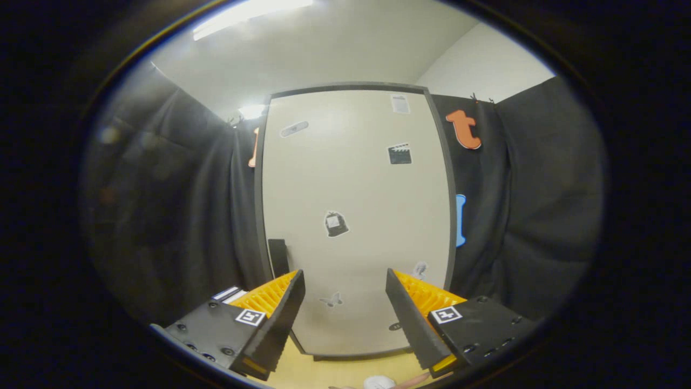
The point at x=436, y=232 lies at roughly 29cm from the camera.
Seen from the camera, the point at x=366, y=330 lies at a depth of 28cm.
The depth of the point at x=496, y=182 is 54cm.
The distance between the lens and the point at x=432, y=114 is 30cm.
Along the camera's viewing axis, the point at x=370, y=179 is 30cm out.
